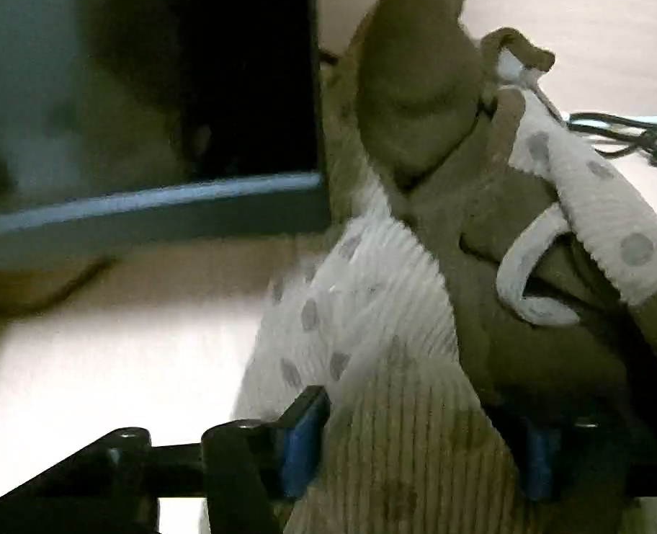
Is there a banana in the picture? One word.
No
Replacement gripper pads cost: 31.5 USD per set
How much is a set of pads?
31.5 USD per set
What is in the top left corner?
It is a dark screen.
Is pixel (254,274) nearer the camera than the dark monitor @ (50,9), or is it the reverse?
the dark monitor @ (50,9)
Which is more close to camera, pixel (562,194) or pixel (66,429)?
pixel (562,194)
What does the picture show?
A black gripper with blue pads is over brown and white spotted fabric on a pale table, beside a dark screen and some black cable.
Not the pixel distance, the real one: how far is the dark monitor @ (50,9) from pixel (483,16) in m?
0.285 metres
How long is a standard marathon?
A marathon is about 42.2 kilometres long.
